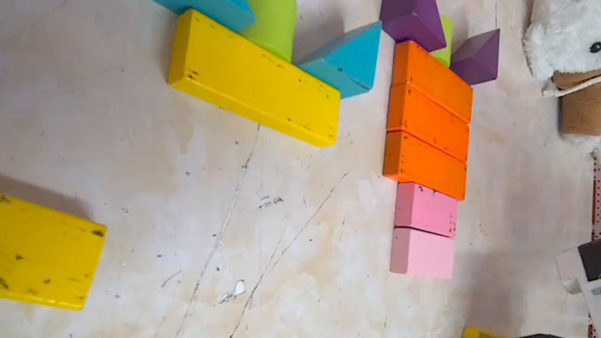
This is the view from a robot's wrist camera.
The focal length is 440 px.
Q1. Suppose the orange bar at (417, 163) and the short yellow block at (224, 70) swapped spots. In the image, which side of the short yellow block at (224, 70) would the orange bar then be on: left or right?
A1. left

Q2. Of the short yellow block at (224, 70) or the orange bar, which one would someone be wrong to call the one on the left in this photo?
A2. the orange bar

Q3. Tearing strips off a print of this image starting at its top, which of the orange bar or the short yellow block at (224, 70) is torn away first?
A3. the short yellow block

